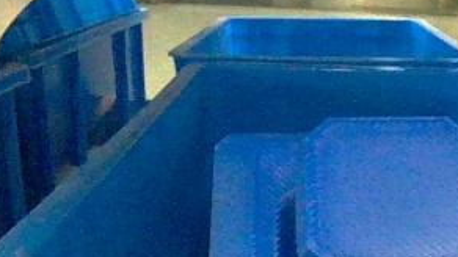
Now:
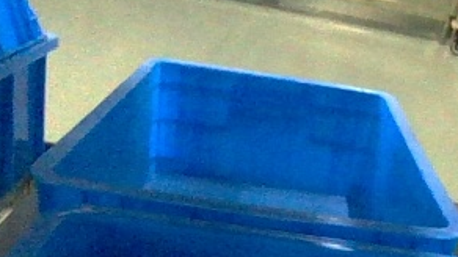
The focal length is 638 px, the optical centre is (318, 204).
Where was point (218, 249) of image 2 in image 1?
[308, 81]
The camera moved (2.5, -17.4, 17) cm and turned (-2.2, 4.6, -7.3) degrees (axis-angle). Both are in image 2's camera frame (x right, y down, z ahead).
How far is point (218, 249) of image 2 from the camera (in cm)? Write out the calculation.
Match in image 1: (308, 81)
Lens distortion: small
With the camera's turn undone = (308, 81) rotated by (2.2, -4.6, 7.3) degrees = (274, 51)
Shift in y = 51 - 249 = -198 px
Pixels from centre = 51 - 204 = -153 px
Depth = (focal length * move down - pixels from centre * move ahead) / shift = (638 * (-17.4) - (-153) * 17) / (-198) = (-11101.2 - (-2601)) / (-198) = -8500.2 / (-198) = 42.9 cm
